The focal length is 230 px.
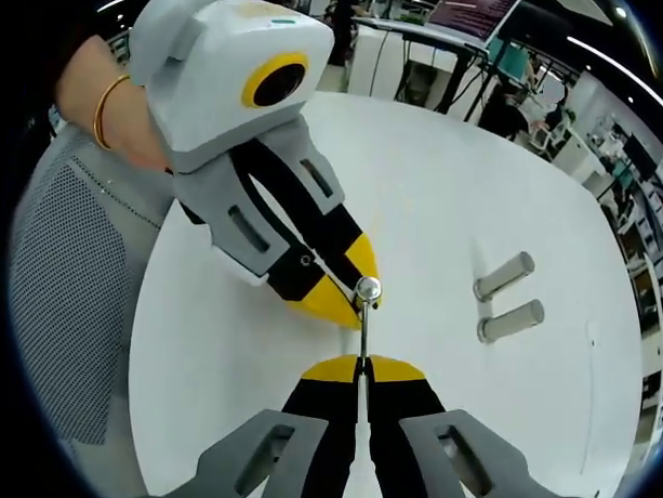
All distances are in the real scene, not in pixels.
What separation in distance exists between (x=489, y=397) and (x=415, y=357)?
8.8 centimetres

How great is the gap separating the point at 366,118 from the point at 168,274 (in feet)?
1.104

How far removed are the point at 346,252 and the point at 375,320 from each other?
2.76 inches

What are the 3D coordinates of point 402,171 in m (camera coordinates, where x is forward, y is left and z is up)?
(0.256, -0.085, 0.094)

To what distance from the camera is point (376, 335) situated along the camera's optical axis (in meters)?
0.161

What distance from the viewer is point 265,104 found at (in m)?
0.073

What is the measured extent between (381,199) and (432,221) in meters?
0.058

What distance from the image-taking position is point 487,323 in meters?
0.160

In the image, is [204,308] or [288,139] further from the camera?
[204,308]

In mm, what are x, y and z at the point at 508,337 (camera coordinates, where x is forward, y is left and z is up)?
(161, -171, -86)

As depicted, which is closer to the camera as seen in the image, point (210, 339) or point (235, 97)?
point (235, 97)

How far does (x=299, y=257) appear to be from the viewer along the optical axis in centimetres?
11.2

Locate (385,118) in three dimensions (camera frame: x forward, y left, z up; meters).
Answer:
(0.324, -0.084, 0.214)

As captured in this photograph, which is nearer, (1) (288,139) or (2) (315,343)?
(1) (288,139)

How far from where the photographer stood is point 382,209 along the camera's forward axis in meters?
0.222

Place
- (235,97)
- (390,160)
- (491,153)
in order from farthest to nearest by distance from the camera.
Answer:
(491,153)
(390,160)
(235,97)

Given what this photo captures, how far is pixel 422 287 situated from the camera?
7.22 inches

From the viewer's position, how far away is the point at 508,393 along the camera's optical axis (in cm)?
13.2

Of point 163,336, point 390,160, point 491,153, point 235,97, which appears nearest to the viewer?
point 235,97

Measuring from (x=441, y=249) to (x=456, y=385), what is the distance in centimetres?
12.8

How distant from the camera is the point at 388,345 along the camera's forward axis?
15.7cm

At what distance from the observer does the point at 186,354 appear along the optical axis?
13.8 centimetres

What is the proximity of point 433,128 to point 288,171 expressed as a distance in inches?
13.23
